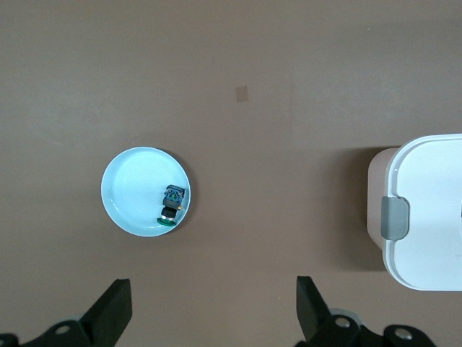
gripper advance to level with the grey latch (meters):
0.246
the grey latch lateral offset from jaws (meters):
0.248 right
